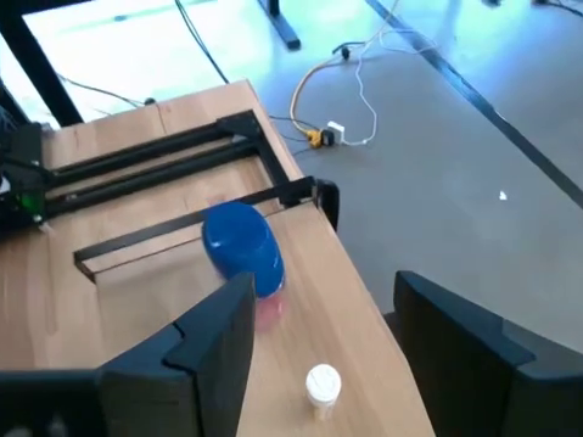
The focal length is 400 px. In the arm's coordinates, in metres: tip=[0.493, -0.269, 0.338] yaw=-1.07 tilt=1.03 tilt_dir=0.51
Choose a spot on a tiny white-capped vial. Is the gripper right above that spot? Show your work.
Tiny white-capped vial: pixel (323, 382)
Spot straight below the gripper: (320, 395)
Gap right in the image ≈ 0.001 m
Gap up in the image ≈ 0.006 m
Image right, in the arm's axes = (cos(yaw), sin(yaw)) = (cos(-1.07), sin(-1.07)) = (0.480, -0.877)
Image up, in the arm's axes = (-sin(yaw), cos(yaw)) = (0.877, 0.480)
Move = gap right × image right + gap up × image up = 0.001 × (0.480, -0.877) + 0.006 × (0.877, 0.480) = (0.006, 0.002) m
Goal = tip + move = (0.493, -0.269) + (0.006, 0.002) = (0.499, -0.267) m
Length of the move = √(0.006² + 0.002²) = 0.006 m
Lined up (within 0.02 m)? 0.006 < 0.02, so yes
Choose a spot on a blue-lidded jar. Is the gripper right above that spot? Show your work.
Blue-lidded jar: pixel (239, 239)
Spot straight below the gripper: (320, 395)
Gap right in the image ≈ -0.045 m
Gap up in the image ≈ 0.082 m
Image right, in the arm's axes = (cos(yaw), sin(yaw)) = (cos(-1.07), sin(-1.07)) = (0.480, -0.877)
Image up, in the arm's axes = (-sin(yaw), cos(yaw)) = (0.877, 0.480)
Move = gap right × image right + gap up × image up = -0.045 × (0.480, -0.877) + 0.082 × (0.877, 0.480) = (0.050, 0.079) m
Goal = tip + move = (0.493, -0.269) + (0.050, 0.079) = (0.543, -0.190) m
Length of the move = √(0.050² + 0.079²) = 0.093 m
Lined up (within 0.02 m)? 0.093 ≥ 0.02, so no
